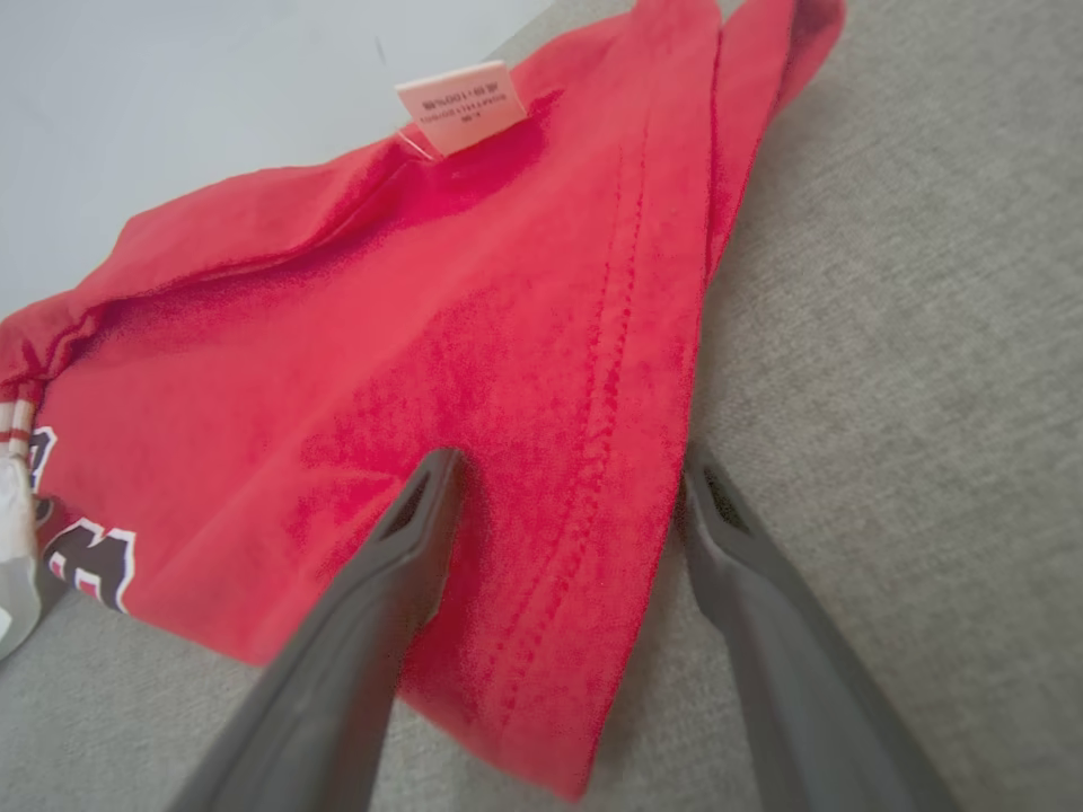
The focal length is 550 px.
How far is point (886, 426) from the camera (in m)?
0.080
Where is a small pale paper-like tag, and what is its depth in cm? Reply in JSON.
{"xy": [465, 104], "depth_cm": 12.9}
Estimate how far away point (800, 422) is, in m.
0.085
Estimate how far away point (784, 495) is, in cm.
8.1
